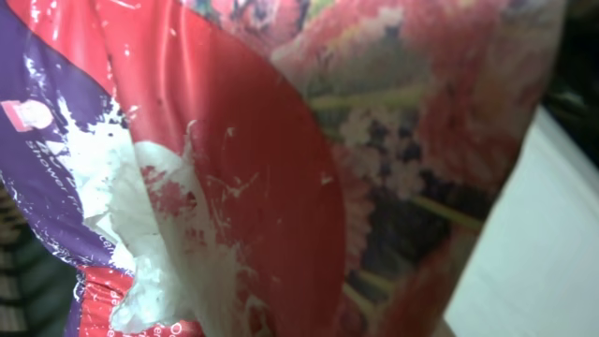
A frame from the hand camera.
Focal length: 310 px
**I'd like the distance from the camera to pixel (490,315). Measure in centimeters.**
It's roughly 57.5 centimeters from the lens.

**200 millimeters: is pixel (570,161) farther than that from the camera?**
Yes.

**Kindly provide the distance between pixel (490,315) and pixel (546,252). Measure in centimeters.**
Roughly 17.7 centimeters.

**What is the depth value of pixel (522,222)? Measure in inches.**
I'd estimate 19.3 inches.

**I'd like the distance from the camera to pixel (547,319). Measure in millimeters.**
507 millimeters or so.

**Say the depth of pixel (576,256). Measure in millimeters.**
About 453 millimeters.

